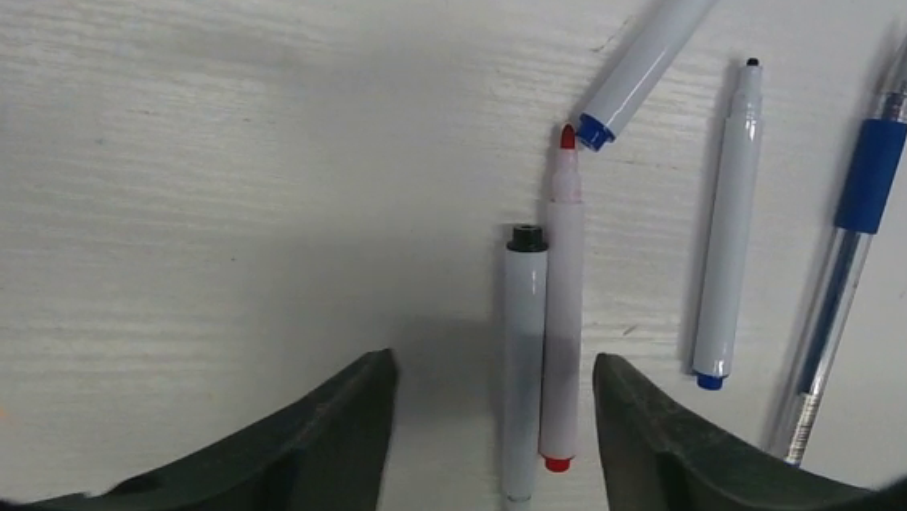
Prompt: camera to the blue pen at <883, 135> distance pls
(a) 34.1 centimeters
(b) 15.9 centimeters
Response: (b) 15.9 centimeters

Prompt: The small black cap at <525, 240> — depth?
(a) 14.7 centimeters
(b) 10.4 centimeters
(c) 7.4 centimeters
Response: (a) 14.7 centimeters

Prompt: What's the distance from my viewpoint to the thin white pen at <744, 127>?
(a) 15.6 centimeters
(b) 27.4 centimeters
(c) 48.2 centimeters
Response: (a) 15.6 centimeters

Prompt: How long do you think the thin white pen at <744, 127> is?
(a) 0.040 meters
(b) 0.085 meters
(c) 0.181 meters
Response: (b) 0.085 meters

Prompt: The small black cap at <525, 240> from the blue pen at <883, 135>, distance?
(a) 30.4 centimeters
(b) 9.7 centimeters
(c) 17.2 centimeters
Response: (b) 9.7 centimeters

